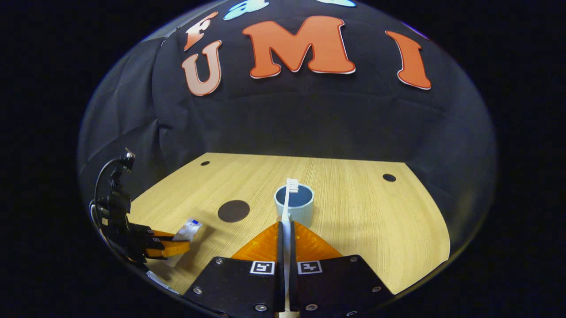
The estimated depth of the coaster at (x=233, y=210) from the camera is 33.7 centimeters.
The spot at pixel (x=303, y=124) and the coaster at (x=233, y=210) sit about 41.5 centimeters from each other.
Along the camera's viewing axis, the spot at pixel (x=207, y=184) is 46.6 centimeters out.
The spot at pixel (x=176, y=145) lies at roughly 69.5 centimeters from the camera.
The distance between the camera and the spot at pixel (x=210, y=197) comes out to 39.2 centimeters.
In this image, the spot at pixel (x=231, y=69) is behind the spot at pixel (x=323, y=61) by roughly 9.5 centimeters.
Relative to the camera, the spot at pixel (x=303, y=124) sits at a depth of 52.0 centimeters.
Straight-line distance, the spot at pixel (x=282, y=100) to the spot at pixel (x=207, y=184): 44.9 centimeters.
